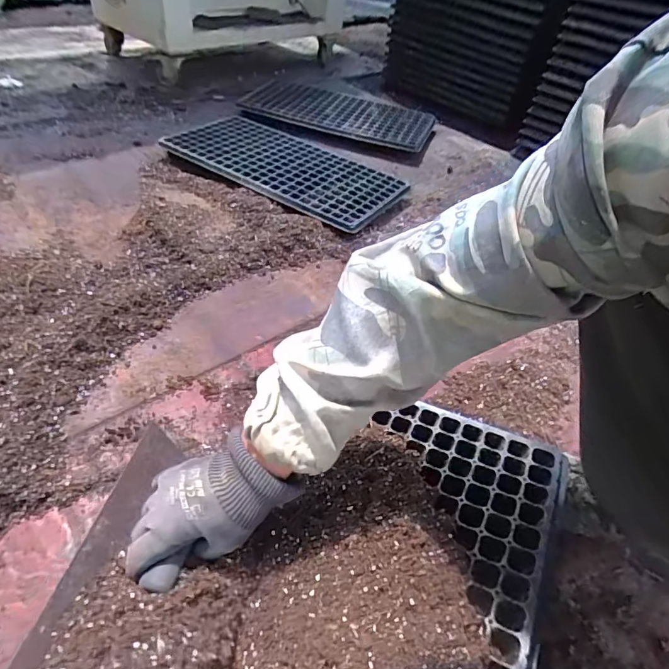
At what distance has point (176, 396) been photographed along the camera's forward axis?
1.847 feet

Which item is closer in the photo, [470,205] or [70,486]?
[470,205]

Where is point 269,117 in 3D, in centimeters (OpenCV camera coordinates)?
(-19.4, -62.0, 129.3)

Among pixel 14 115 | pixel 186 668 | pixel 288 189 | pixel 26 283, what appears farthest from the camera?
pixel 14 115

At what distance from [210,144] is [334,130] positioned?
1.215ft

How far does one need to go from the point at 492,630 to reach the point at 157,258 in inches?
28.08

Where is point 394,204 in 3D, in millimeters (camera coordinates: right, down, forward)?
(127, -286, 1007)

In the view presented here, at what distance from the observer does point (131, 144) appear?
3.632ft

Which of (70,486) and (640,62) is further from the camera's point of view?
(70,486)

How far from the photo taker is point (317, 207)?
908 millimetres

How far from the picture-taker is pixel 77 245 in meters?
0.76

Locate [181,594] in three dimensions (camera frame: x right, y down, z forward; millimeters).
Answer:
(-117, 198, 313)

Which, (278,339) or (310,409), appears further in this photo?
(278,339)

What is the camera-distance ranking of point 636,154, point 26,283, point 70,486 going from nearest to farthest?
1. point 636,154
2. point 70,486
3. point 26,283

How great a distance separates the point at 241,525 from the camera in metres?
0.33

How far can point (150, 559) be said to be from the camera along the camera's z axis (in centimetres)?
31.3

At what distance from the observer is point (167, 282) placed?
0.69 metres

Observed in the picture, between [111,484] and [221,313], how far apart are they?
31.6 cm

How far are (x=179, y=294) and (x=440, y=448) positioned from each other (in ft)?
1.51

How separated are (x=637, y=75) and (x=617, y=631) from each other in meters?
0.49

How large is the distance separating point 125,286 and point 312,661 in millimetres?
575

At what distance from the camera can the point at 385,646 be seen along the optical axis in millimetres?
313

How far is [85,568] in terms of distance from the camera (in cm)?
32.0
